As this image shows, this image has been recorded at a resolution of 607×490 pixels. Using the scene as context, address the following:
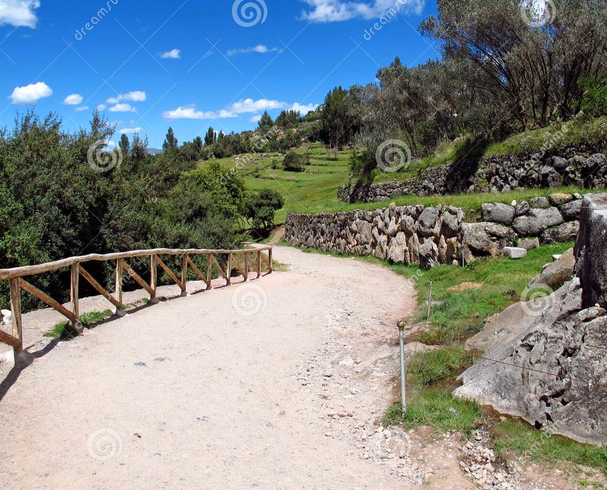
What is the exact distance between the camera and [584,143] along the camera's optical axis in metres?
14.5

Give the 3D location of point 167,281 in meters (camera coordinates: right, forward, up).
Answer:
(-4.57, 16.53, -1.22)

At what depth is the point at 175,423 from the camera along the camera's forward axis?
5.64 m

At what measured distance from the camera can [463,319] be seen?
29.1 feet

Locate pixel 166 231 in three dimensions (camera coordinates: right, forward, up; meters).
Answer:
(-5.32, 19.17, 0.52)

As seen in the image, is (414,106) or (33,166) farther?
(414,106)

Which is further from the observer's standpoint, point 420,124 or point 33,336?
point 420,124

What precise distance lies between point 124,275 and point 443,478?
12.8 metres

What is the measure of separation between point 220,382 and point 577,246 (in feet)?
18.5

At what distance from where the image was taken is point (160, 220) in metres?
19.0

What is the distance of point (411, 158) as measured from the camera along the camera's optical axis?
2888cm

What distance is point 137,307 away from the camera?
10552 millimetres

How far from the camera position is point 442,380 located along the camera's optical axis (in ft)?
21.8

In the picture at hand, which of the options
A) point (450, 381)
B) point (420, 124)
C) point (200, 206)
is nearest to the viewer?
point (450, 381)

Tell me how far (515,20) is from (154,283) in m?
15.8

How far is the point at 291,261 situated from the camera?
25.3 meters

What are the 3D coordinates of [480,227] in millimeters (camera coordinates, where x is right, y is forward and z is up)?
(5147, 13925, 499)

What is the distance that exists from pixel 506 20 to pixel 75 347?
1786 cm

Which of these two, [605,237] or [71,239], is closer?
[605,237]

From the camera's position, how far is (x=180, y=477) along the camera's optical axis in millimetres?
4526

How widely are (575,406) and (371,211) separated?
1859cm

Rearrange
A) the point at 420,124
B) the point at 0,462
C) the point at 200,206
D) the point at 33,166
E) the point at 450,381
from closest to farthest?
the point at 0,462
the point at 450,381
the point at 33,166
the point at 200,206
the point at 420,124

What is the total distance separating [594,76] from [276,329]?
14992mm
